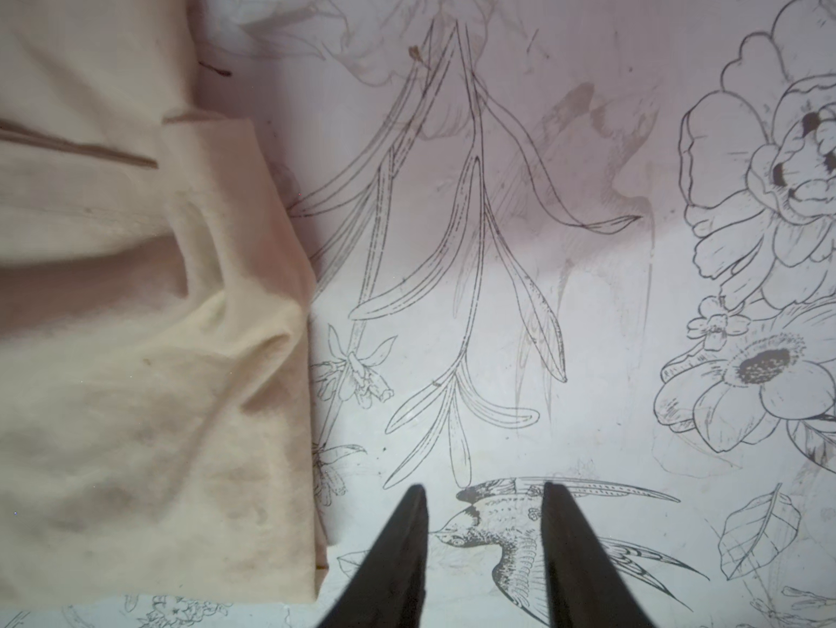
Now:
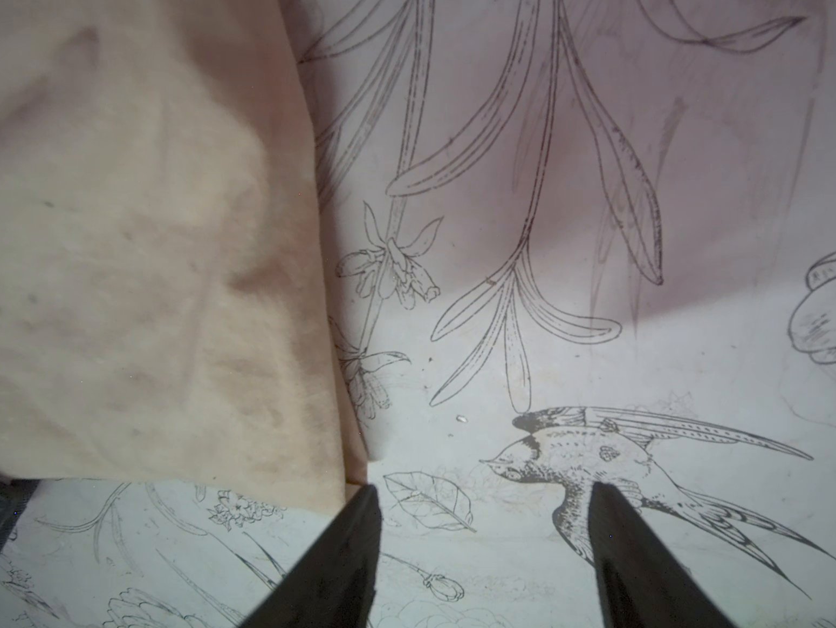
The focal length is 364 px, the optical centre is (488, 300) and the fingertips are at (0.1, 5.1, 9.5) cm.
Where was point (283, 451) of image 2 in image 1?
[263, 546]
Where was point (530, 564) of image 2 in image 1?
[474, 619]
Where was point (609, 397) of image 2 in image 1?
[533, 468]
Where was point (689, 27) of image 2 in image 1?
[572, 216]
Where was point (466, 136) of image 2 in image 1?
[416, 277]
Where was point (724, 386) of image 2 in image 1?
[615, 453]
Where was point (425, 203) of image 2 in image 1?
[382, 325]
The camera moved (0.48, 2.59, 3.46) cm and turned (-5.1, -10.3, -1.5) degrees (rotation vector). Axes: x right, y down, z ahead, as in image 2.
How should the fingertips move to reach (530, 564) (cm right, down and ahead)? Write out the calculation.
Match in image 1: (474, 619)
Lens distortion: small
Without the rotation = (474, 619) rotated by (5.1, 10.3, 1.5) degrees = (531, 568)
Disparity in y = 568 - 564 = 4 px, too small to triangulate
Depth by eye ≈ 17.9 cm
Right of the camera ≈ 2.1 cm
Down from the camera ≈ 12.1 cm
Offset = (right, down, depth) - fingertips = (2.1, 12.1, 17.9) - (0.1, 5.1, 9.5) = (2.0, 7.0, 8.4) cm
Between the fingers? no
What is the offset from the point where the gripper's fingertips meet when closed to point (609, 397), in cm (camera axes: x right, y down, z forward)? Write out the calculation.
Match in image 1: (533, 468)
Lens distortion: small, but non-square pixels can throw off triangulation
Depth by eye ≈ 13.9 cm
Right of the camera ≈ 4.6 cm
Down from the camera ≈ 3.5 cm
Offset = (right, down, depth) - fingertips = (4.6, 3.5, 13.9) - (0.1, 5.1, 9.5) = (4.5, -1.6, 4.4) cm
Between the fingers? no
